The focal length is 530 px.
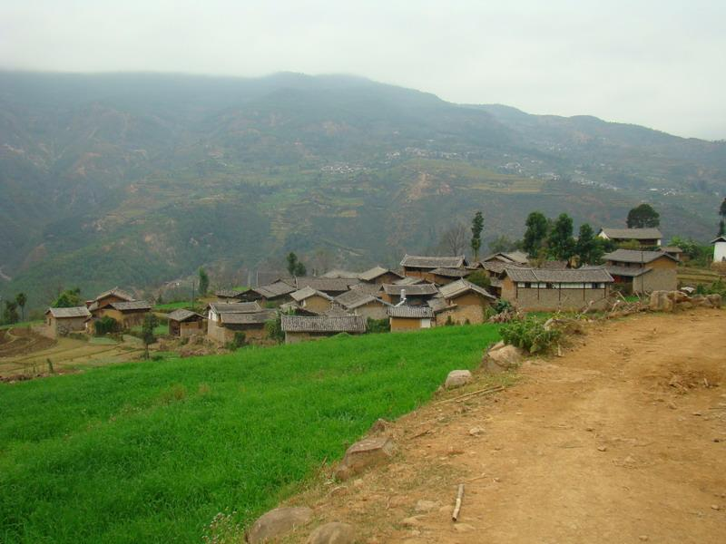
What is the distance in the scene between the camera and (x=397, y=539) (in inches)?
207

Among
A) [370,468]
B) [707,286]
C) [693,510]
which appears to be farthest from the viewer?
[707,286]

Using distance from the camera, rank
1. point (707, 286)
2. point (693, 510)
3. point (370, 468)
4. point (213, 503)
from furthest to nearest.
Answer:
point (707, 286), point (213, 503), point (370, 468), point (693, 510)

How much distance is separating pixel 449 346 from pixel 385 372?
517 centimetres

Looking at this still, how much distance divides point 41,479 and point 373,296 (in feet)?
128

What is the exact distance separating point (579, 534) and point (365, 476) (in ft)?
9.71

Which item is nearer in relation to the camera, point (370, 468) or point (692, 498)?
point (692, 498)

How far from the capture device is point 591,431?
26.1 feet

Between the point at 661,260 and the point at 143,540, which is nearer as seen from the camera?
the point at 143,540

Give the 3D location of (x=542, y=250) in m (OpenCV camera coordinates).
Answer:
(18.78, -2.23, 56.00)

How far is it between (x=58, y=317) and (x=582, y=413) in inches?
2202

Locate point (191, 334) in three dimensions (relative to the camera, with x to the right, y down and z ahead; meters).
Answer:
(-16.19, 5.88, 50.59)

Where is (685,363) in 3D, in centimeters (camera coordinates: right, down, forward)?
(658, 186, 1091)

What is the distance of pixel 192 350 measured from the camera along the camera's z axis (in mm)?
41188

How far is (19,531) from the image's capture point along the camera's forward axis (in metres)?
9.31

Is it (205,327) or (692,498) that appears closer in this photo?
(692,498)

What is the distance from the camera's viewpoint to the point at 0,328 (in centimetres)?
5728

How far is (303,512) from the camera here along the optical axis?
259 inches

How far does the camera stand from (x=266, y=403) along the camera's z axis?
15008mm

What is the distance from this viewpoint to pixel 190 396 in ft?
57.5

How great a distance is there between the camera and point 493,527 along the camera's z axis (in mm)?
5336

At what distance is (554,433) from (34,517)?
29.7 feet

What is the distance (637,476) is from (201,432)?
32.1ft
